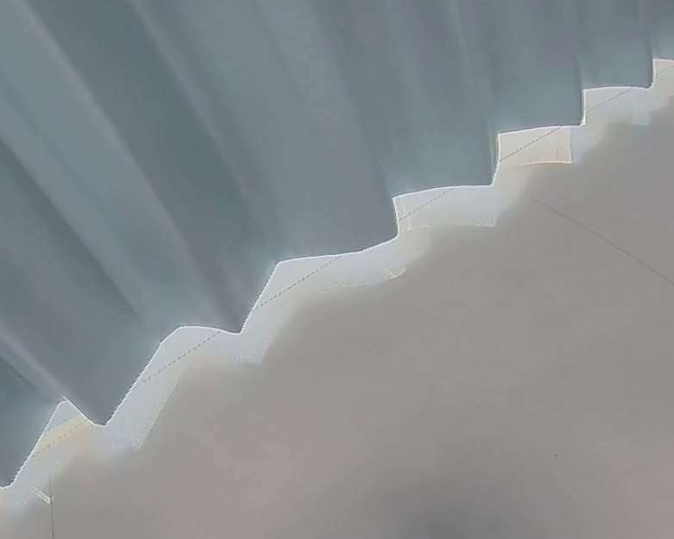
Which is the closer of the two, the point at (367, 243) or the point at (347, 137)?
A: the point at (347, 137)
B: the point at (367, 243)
A

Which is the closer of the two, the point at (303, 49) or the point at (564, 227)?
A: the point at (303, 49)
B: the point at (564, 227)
A

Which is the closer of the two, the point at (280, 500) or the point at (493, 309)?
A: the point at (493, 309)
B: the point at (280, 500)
B

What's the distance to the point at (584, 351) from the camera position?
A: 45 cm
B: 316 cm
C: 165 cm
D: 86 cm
A

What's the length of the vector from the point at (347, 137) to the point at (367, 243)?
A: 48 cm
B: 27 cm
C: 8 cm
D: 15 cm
D

